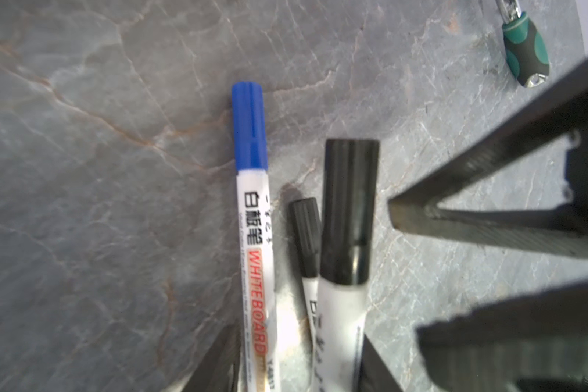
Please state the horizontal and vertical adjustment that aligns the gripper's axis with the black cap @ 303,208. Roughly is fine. It's 1 centimeter right and 3 centimeters up in the gripper's frame.
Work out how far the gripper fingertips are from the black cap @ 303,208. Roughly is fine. Around 5 centimeters to the black cap @ 303,208.
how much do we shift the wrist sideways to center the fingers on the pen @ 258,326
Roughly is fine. Should be 1 centimeter to the left.
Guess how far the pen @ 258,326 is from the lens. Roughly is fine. Its depth is about 10 centimeters.
